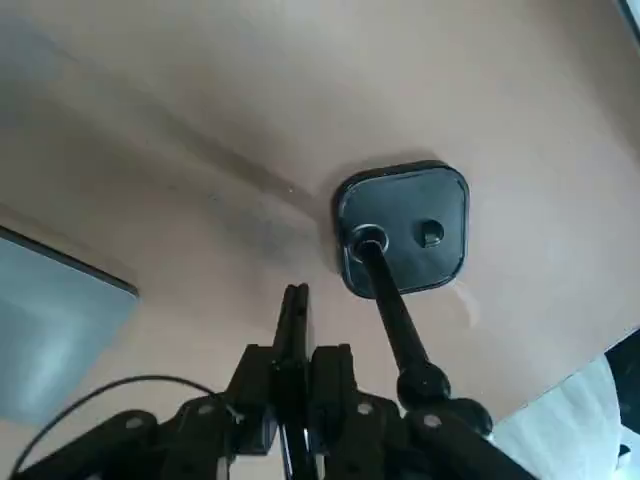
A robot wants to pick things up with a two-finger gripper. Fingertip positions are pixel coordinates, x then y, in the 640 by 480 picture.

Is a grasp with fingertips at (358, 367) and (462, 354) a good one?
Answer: Yes

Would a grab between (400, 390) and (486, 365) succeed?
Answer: No

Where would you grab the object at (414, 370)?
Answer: [[366, 377], [456, 347]]

